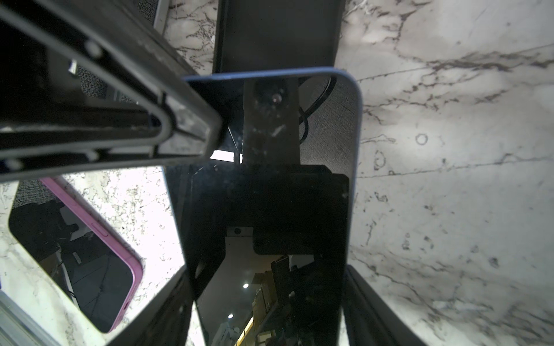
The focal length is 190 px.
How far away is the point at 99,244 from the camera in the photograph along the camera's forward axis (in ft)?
0.515

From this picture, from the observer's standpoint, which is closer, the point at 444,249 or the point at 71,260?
the point at 444,249

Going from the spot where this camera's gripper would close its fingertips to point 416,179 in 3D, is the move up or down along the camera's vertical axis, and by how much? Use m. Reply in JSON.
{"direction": "up", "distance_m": 0.044}

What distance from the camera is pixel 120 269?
0.500ft

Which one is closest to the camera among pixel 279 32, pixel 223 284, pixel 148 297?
pixel 223 284

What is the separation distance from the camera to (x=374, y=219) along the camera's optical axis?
0.357ft

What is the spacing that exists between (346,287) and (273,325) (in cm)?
3.9

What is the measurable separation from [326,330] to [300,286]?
1.08 inches

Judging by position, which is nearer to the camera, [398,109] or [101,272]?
[398,109]

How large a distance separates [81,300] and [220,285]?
0.553 ft

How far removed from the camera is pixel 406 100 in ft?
0.335

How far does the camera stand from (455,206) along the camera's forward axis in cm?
9.8

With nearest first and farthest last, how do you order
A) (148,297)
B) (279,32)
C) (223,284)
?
(223,284), (279,32), (148,297)

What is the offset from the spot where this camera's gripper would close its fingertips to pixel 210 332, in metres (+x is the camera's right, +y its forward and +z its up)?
(-0.028, 0.001, -0.027)

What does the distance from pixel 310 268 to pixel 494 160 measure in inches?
4.01

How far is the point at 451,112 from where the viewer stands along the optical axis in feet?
0.319

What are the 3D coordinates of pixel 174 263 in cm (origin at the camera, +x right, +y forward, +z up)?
(-7.3, 14.8, -6.9)

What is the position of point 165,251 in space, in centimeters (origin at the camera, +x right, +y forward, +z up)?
(-8.0, 14.9, -6.2)

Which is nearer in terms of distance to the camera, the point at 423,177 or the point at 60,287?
the point at 423,177

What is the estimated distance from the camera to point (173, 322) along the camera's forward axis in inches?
2.92

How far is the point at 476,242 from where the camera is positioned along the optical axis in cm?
9.7

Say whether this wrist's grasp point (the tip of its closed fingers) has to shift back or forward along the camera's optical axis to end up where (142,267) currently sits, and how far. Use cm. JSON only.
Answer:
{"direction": "forward", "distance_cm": 6.2}

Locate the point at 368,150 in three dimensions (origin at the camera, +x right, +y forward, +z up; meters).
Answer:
(0.056, 0.108, 0.008)

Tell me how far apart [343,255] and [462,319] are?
0.079 metres

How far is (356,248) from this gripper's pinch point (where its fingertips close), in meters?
0.055

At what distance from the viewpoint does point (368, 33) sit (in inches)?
4.16

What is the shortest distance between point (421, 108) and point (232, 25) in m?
0.121
